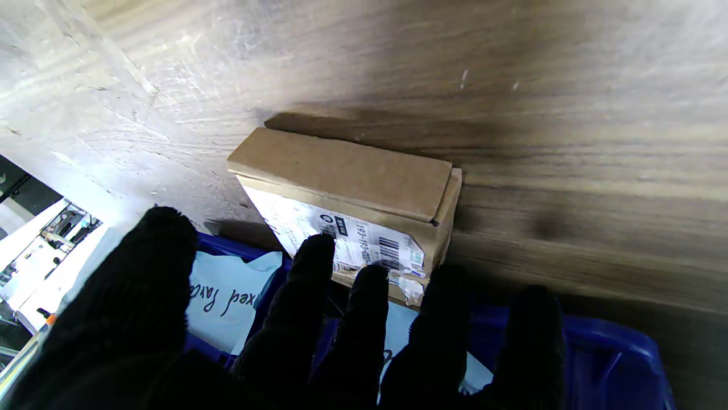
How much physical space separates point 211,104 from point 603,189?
0.619 feet

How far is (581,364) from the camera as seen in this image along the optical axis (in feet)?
0.520

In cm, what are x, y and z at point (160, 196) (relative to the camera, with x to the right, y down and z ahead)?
(-22.3, -1.6, 36.5)

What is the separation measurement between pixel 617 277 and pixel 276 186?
6.45 inches

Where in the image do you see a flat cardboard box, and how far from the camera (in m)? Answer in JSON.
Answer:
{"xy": [342, 176], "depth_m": 0.122}

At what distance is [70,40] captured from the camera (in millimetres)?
182

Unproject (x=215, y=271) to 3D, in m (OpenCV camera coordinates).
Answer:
(-0.146, 0.067, 0.341)

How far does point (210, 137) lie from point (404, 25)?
154mm

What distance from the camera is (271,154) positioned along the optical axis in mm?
137

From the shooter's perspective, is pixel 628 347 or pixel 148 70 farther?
pixel 148 70

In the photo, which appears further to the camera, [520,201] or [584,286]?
[584,286]

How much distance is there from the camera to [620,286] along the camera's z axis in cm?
15.2

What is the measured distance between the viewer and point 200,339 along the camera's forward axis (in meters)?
0.293

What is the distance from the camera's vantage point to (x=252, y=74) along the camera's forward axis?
142mm

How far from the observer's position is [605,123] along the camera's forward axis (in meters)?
0.095

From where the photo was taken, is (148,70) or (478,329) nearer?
(148,70)

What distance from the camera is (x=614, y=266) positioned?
14.3 cm

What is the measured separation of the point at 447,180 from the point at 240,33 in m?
0.102
